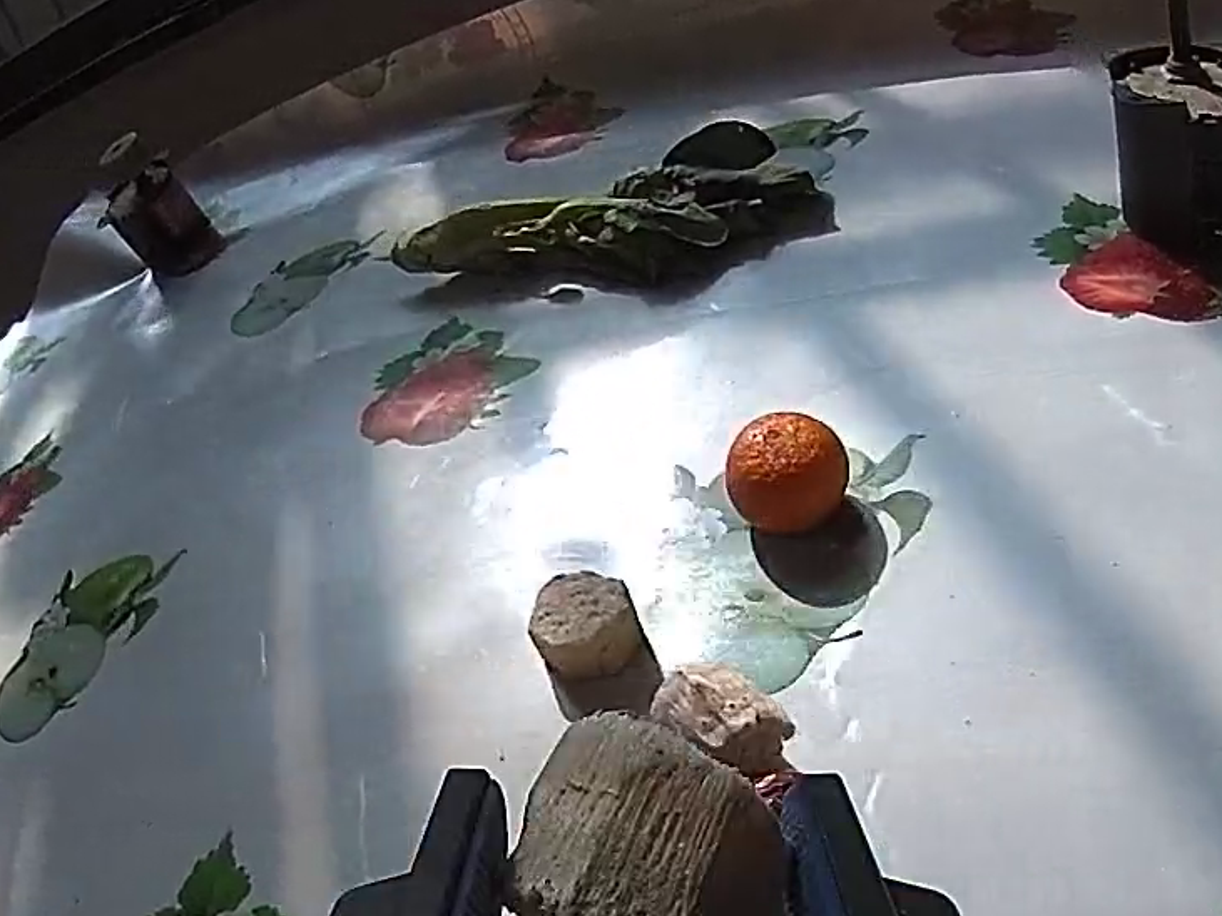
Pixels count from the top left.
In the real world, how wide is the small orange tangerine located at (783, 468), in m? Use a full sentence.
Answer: To fit around the small orange tangerine located at (783, 468), the fingers should spread 0.032 m.
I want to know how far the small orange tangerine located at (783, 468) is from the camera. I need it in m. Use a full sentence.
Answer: The small orange tangerine located at (783, 468) has a depth from the camera of 0.260 m.
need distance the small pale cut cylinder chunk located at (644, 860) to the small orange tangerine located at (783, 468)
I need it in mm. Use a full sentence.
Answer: The distance from the small pale cut cylinder chunk located at (644, 860) to the small orange tangerine located at (783, 468) is 165 mm.
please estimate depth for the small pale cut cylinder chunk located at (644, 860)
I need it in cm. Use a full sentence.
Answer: Relative to the camera, the small pale cut cylinder chunk located at (644, 860) sits at a depth of 10.8 cm.
